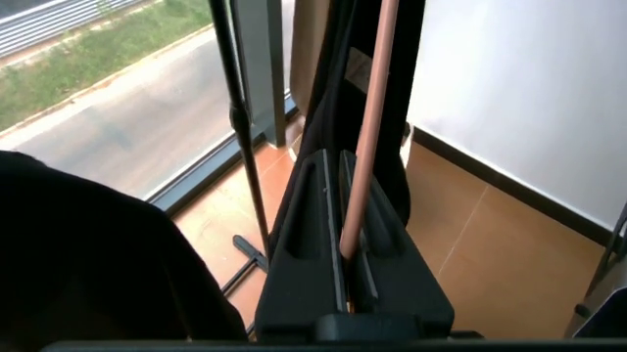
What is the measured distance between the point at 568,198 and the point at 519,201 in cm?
17.9

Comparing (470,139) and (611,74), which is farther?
(470,139)

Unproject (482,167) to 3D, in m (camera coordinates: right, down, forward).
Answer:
(0.795, -0.042, 1.450)

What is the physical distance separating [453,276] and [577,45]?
86.7cm

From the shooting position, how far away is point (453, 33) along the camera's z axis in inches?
45.64

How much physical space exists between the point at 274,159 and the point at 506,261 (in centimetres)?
107.4

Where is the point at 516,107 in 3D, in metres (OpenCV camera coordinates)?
(0.782, -0.263, 1.186)

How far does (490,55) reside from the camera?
1128 mm

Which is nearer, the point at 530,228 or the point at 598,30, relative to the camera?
the point at 598,30

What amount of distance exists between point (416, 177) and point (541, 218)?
0.550m

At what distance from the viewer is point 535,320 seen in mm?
1117

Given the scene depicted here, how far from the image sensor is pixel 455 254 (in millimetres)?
1272

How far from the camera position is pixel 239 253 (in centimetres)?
123.6

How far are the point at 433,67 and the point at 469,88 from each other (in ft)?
0.543

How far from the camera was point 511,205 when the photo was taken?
141.1 centimetres

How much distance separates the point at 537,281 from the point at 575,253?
232 millimetres

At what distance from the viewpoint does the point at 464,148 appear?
1.455 meters

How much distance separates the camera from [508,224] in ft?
4.451

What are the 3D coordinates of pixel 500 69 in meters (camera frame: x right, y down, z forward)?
(0.690, -0.387, 1.138)

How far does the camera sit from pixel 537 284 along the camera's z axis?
3.930ft
